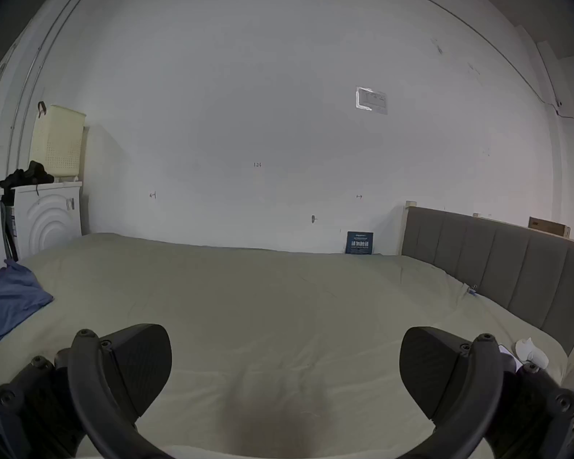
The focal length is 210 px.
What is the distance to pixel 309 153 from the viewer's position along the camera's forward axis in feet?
3.623

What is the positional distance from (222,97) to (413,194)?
4.369 ft

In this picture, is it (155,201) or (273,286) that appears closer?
(273,286)

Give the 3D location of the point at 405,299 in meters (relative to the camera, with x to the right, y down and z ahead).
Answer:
(0.413, 0.246, 0.621)

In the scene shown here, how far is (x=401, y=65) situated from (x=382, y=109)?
457 mm

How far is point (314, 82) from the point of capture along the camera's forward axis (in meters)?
1.027

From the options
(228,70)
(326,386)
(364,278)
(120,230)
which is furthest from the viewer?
(120,230)

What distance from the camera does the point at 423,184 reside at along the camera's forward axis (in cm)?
113.0

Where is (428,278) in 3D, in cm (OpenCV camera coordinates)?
(61.8, 21.9, 75.0)

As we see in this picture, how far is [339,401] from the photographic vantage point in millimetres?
264

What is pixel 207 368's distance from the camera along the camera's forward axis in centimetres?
31.1

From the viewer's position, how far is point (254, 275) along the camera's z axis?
0.793m

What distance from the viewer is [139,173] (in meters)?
1.111

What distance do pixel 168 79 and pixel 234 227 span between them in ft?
3.701

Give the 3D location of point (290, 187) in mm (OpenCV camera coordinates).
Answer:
(20, -232, 1136)

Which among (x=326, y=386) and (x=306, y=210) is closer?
(x=326, y=386)

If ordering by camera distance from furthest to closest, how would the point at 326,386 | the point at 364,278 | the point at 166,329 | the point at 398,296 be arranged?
the point at 364,278
the point at 398,296
the point at 166,329
the point at 326,386

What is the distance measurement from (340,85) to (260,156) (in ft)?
2.197

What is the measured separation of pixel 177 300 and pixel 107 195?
125.7cm

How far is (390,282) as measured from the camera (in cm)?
77.5

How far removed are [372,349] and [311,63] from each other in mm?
1435

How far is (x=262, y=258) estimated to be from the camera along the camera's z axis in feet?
3.344

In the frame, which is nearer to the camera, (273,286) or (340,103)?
(273,286)
